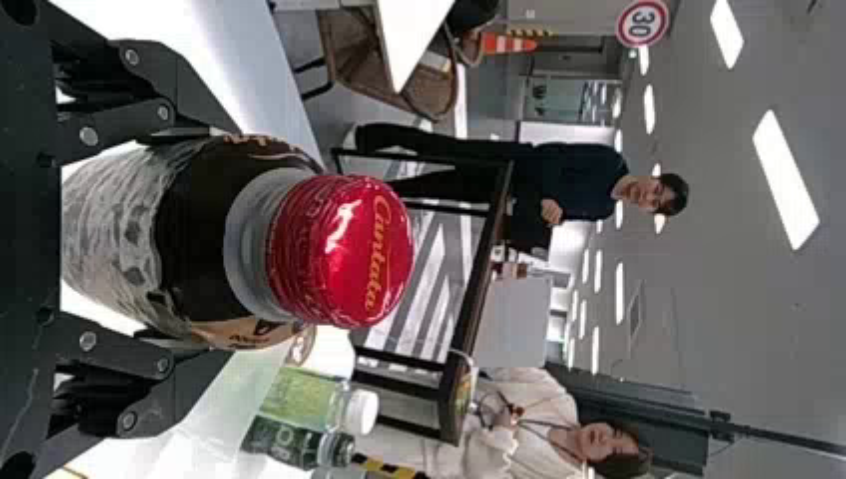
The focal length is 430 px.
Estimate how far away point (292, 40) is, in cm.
179.2
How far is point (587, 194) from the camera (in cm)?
198.5
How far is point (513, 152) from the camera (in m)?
2.042
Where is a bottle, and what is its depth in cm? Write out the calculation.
Location: (312, 402)
Edges: (271, 390), (375, 416)
Span in the image = √((375 − 271)² + (416 − 390)²) = 107 px
Physical span ≈ 10.5 cm
Distance = focal length × physical span ÷ span in the image = 430 × 10.5 ÷ 107 = 42.2 cm
